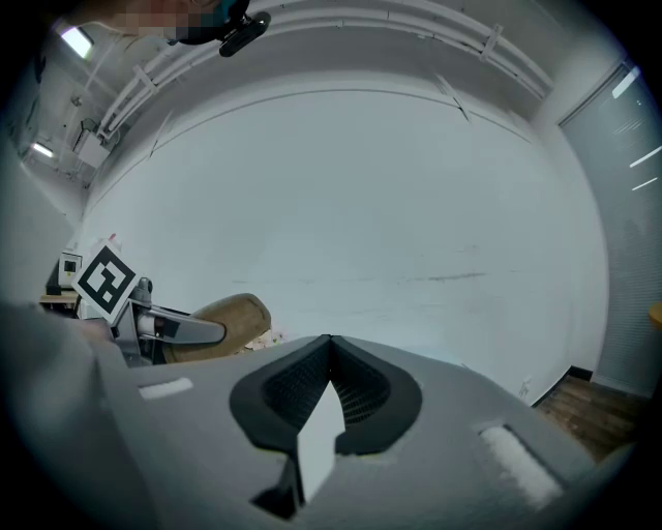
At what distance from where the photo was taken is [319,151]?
1.868 feet

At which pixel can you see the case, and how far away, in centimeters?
[244, 319], 20.2 centimeters

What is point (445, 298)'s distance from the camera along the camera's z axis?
477 millimetres

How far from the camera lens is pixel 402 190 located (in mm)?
530

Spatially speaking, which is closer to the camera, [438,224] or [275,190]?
[438,224]

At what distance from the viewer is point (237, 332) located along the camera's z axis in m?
0.19

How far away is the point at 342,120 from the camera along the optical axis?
58.3 centimetres

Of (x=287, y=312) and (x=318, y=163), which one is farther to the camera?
(x=318, y=163)

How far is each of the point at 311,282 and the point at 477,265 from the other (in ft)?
2.08

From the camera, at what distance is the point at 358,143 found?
564mm

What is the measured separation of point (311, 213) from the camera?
54.2cm

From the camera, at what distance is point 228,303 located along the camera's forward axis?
8.03 inches

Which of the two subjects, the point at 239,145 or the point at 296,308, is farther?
the point at 239,145

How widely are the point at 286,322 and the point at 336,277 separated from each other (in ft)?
0.76

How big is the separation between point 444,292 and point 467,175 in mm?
545

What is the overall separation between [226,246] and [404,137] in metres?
0.90

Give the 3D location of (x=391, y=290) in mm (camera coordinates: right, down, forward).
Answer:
(197, 92, 495)

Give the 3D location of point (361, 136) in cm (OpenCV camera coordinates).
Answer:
(12.9, -55.3, 56.8)
